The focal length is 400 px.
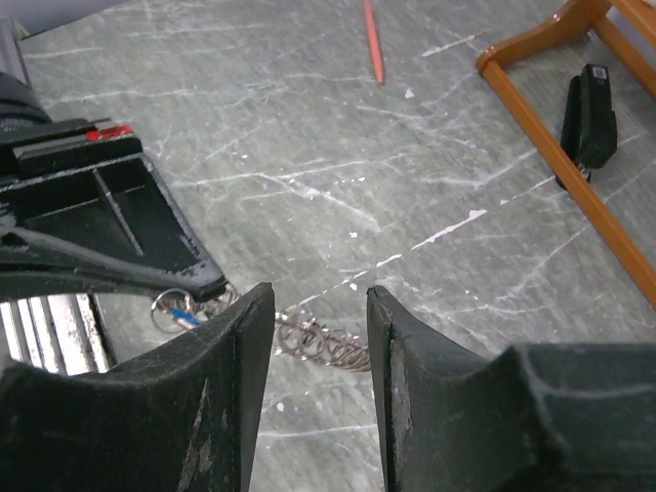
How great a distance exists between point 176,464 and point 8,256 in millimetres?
147

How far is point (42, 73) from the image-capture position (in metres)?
0.533

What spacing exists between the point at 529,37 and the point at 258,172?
1.219 ft

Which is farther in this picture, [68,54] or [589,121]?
[68,54]

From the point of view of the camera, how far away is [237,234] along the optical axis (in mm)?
457

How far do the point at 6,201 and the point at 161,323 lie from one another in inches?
11.19

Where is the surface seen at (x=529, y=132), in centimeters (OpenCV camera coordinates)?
(23.3, -13.3, 48.1)

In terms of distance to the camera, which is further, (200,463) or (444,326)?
(444,326)

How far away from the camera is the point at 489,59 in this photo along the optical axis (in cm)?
49.1

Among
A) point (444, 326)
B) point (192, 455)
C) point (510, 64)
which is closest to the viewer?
point (192, 455)

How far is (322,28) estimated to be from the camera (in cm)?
54.9

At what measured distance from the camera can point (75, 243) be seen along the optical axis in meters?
0.169

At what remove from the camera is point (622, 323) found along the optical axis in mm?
420

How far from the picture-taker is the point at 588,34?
1.751 feet

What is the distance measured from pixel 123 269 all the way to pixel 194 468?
0.113 m

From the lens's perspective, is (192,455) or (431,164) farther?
(431,164)

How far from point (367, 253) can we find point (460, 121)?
0.209m

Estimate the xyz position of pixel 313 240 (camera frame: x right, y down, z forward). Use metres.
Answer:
(-0.025, -0.003, 0.453)

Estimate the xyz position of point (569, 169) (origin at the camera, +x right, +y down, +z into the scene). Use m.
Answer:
(0.260, -0.082, 0.445)

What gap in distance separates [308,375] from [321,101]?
13.00 inches

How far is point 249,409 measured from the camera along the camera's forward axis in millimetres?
108

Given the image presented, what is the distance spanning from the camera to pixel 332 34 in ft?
1.791

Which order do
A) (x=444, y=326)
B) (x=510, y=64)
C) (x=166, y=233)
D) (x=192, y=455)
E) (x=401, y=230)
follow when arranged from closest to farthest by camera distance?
(x=192, y=455), (x=166, y=233), (x=444, y=326), (x=401, y=230), (x=510, y=64)
